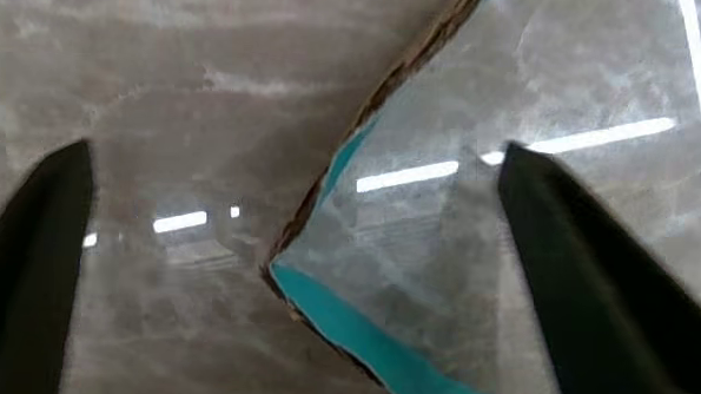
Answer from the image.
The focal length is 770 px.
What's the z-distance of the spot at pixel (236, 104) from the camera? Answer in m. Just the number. 0.154
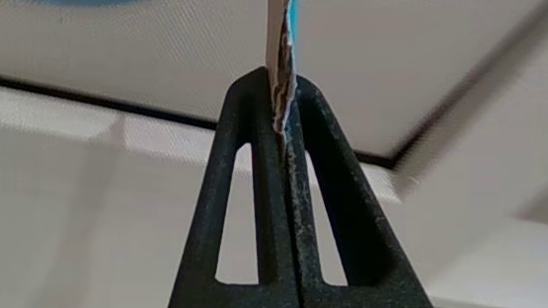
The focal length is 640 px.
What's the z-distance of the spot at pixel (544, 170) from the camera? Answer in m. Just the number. 0.258
